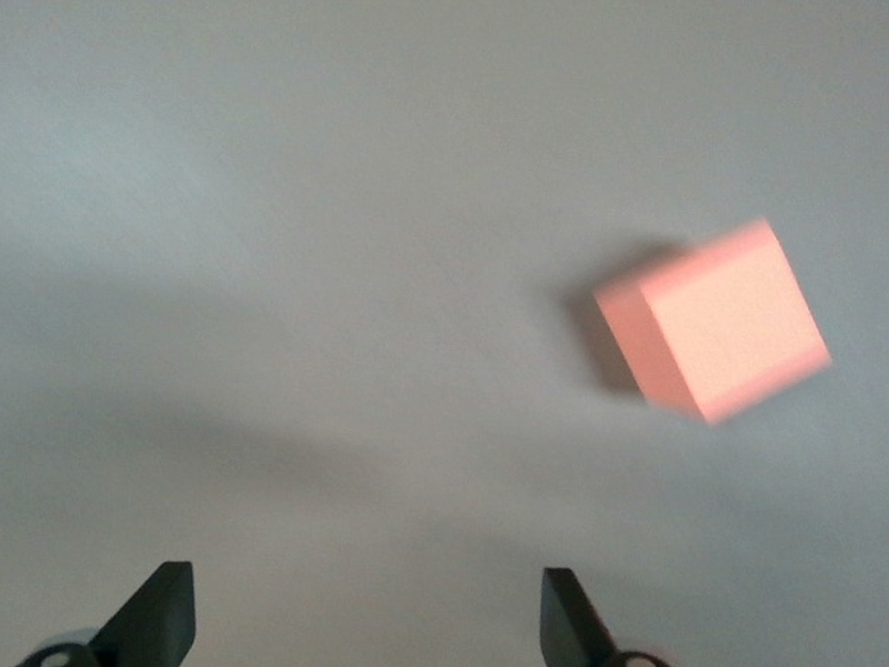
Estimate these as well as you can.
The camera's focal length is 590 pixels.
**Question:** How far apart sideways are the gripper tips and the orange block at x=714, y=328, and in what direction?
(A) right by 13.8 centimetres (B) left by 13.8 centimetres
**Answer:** A

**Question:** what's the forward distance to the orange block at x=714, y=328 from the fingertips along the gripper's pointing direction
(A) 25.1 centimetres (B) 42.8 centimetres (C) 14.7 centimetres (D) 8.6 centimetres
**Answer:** D

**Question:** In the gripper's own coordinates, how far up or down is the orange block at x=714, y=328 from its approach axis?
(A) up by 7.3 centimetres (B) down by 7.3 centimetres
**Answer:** A

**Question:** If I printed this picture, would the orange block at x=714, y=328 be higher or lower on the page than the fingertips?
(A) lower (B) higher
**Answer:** B

